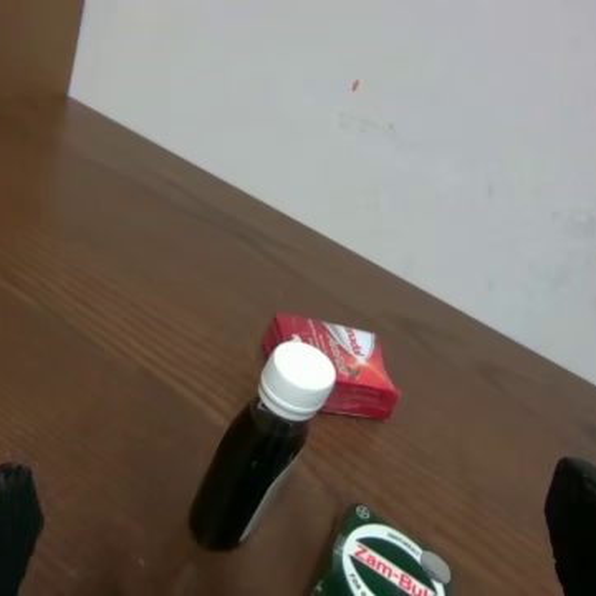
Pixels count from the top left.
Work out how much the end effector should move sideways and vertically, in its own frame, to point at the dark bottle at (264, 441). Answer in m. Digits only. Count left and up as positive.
0.006, -0.083
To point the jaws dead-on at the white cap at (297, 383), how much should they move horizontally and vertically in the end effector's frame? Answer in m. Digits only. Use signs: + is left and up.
-0.007, -0.053
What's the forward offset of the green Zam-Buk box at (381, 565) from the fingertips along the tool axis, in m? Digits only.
0.108
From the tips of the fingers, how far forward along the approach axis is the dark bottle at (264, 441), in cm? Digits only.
10.8
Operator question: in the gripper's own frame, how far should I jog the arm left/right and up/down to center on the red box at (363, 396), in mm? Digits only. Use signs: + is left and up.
-58, -154
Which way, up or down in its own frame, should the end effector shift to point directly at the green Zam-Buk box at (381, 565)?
down
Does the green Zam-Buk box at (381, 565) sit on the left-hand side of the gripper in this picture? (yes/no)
no
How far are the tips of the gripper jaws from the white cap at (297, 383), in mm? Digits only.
122
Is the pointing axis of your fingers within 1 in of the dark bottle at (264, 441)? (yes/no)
no
